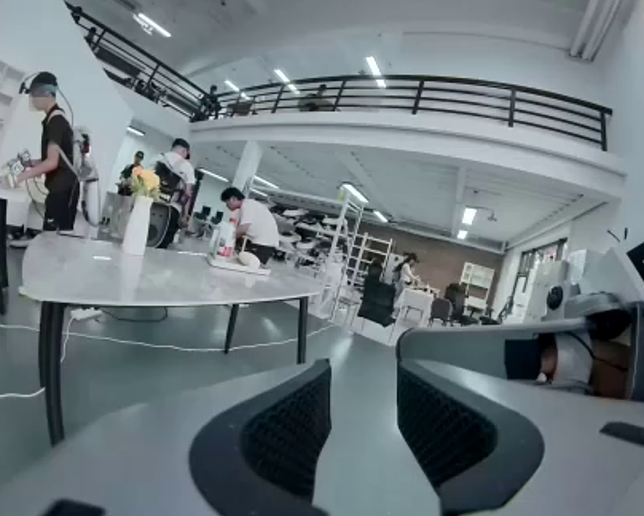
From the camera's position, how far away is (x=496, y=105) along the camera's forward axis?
2301 millimetres

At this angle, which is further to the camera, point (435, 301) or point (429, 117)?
point (435, 301)

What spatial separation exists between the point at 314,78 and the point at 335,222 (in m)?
2.864

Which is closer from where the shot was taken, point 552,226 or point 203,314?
point 203,314

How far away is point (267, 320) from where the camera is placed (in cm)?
284.4

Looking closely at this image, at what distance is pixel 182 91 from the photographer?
5.004m

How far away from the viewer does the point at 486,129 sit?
224.8 centimetres

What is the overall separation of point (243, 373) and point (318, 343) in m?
1.150

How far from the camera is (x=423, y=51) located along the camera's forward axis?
357.6cm

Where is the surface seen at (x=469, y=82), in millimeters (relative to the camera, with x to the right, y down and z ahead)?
(1983, -2494, 2489)

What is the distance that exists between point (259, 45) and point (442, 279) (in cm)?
798.4

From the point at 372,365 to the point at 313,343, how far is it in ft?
2.240

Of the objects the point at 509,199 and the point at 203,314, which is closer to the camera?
the point at 203,314

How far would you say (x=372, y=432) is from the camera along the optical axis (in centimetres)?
133.1

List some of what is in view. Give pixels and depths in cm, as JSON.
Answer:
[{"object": "vase", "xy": [136, 226], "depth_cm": 88.9}]

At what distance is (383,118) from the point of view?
9.506 ft

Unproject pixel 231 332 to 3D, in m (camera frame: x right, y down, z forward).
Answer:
(-0.667, 0.541, 1.720)

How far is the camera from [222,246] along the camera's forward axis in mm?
1191
